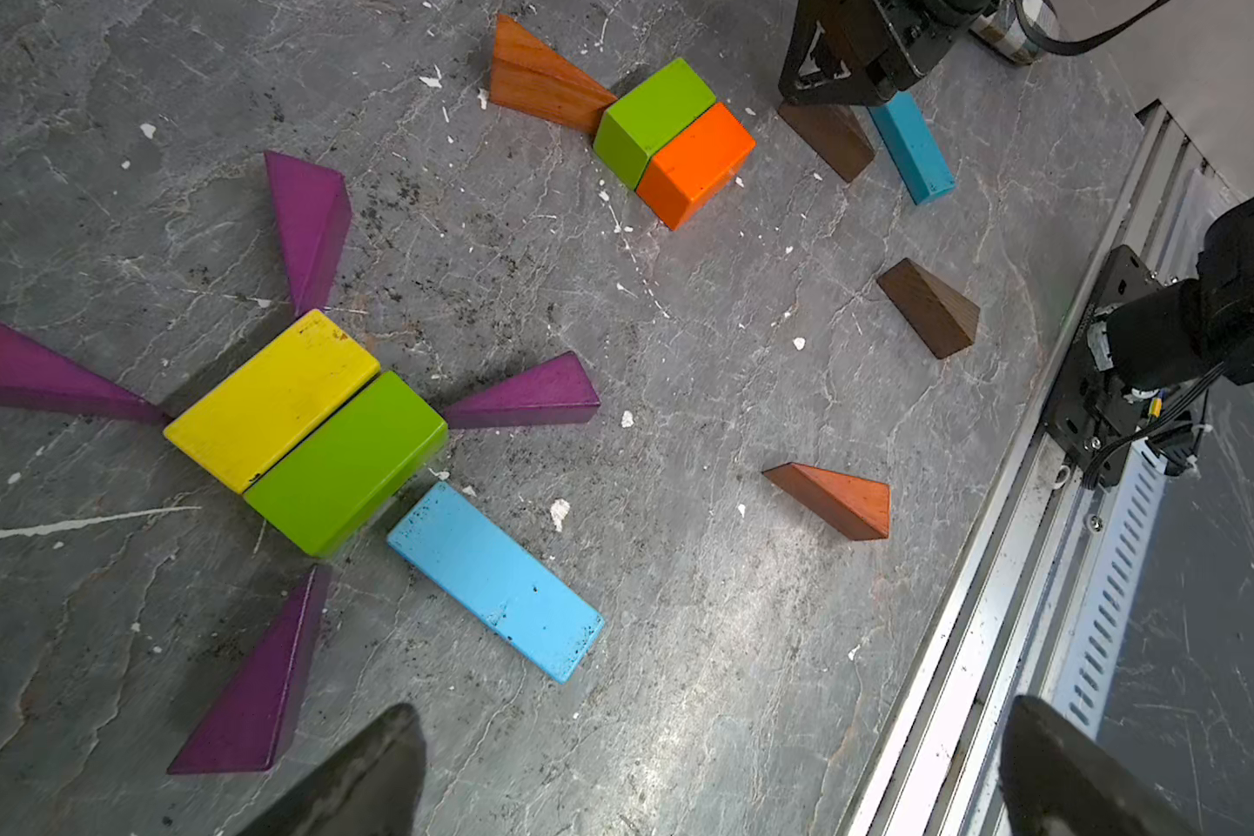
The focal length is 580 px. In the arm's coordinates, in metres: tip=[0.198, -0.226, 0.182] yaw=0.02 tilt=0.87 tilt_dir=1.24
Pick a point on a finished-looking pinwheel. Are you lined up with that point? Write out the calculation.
Finished-looking pinwheel: pixel (304, 431)
Spot straight below the gripper: (565, 672)
Error right in the image ≈ -0.099 m
Error up in the image ≈ 0.076 m
Image right, in the arm's axes = (cos(yaw), sin(yaw)) = (cos(0.02), sin(0.02)) = (1.000, 0.020)
Image up, in the arm's axes = (-sin(yaw), cos(yaw)) = (-0.020, 1.000)
Move = error right · image right + error up · image up = -0.099 · (1.000, 0.020) + 0.076 · (-0.020, 1.000) = (-0.101, 0.074) m
Target = tip + move = (0.198, -0.226) + (-0.101, 0.074) = (0.097, -0.152) m
Length of the move = √((-0.101)² + 0.074²) = 0.125 m
Lined up (within 0.02 m)? 0.125 ≥ 0.02, so no
